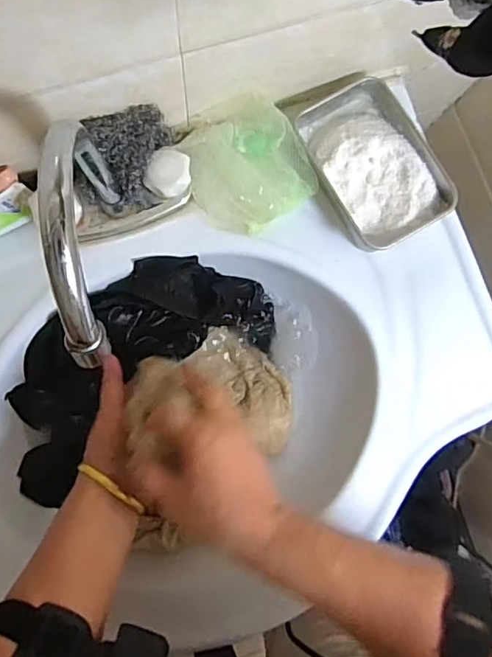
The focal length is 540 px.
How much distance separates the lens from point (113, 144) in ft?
1.369

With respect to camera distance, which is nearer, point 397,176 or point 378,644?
point 378,644

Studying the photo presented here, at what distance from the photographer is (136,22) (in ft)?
1.013

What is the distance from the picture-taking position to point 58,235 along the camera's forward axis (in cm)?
27.3

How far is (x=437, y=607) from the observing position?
325mm

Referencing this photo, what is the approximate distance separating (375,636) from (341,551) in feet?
0.144

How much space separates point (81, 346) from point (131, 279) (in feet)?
0.662

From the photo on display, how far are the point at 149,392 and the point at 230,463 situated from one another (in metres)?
0.102

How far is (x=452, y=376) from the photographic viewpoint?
514 mm

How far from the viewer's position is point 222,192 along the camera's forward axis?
495 mm

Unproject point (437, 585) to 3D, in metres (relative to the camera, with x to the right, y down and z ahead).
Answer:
(0.108, 0.142, 0.330)

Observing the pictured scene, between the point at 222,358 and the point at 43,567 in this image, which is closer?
the point at 43,567

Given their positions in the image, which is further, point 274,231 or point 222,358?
point 222,358

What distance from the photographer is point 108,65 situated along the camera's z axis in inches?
13.60

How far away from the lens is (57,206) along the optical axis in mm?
272

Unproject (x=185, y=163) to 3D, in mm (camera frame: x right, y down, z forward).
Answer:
(-52, -143, 450)

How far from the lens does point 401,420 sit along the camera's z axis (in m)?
0.505

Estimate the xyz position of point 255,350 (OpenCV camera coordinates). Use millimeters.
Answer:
(9, 21, 578)

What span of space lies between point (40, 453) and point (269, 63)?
0.412 m

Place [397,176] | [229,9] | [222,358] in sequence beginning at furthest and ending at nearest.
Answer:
[222,358], [397,176], [229,9]

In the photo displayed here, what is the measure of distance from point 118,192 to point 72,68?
0.392ft

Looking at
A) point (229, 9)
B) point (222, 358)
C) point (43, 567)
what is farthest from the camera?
point (222, 358)

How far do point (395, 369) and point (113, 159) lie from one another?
1.021 feet
